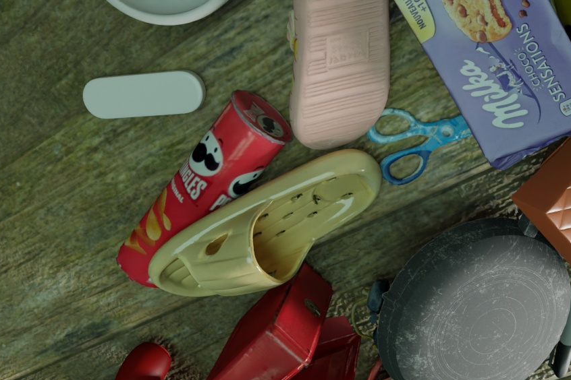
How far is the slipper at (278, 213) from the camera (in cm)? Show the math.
Edges: (156, 287), (378, 165)
True span parallel to the image plane ≈ 25.3 cm
Span in the image = √((378 - 156)² + (287 - 165)²) = 253 px
Focal length ≈ 620 px
Distance = focal length · true span / span in the image = 620 · 25.3 / 253 = 62.0 cm
